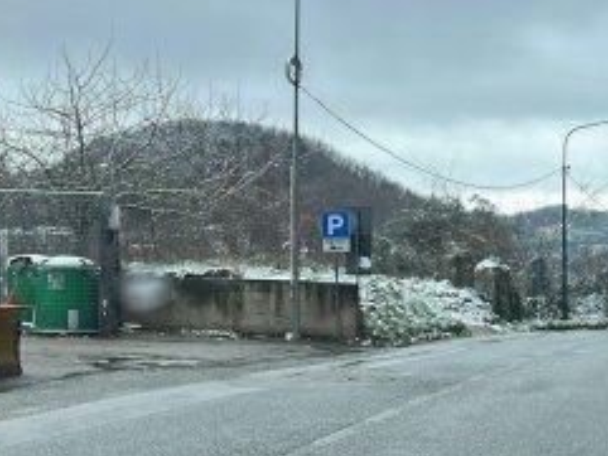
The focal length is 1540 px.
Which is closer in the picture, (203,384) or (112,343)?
(203,384)

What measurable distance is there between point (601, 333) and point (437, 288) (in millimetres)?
5849

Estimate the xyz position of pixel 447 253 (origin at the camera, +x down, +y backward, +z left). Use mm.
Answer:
(1156, -73660, -6619)

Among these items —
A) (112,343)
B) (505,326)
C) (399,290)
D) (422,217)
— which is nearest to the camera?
(112,343)

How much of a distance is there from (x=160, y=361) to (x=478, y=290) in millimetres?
36033

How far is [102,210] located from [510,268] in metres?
36.2

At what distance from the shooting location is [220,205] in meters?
49.8

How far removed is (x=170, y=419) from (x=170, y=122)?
122 ft

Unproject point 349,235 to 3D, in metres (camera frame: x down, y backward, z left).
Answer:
(0.17, -37.15, -1.05)

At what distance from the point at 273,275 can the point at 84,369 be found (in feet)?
50.1

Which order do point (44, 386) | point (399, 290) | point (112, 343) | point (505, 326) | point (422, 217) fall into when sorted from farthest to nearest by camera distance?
point (422, 217), point (505, 326), point (399, 290), point (112, 343), point (44, 386)

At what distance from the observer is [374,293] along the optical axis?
140ft

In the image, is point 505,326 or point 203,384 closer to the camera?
point 203,384

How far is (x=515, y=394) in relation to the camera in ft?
63.4

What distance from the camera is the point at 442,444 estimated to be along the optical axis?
43.3 feet

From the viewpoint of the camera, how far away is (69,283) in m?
34.0

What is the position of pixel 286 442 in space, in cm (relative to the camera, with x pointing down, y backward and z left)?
(182, -1323, 16)

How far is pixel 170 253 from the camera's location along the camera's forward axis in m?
41.8

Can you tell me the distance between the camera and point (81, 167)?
165ft

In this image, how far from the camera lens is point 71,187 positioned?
50.1 m

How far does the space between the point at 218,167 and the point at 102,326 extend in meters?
16.4

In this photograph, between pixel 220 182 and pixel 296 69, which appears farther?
pixel 220 182

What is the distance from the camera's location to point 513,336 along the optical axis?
1946 inches
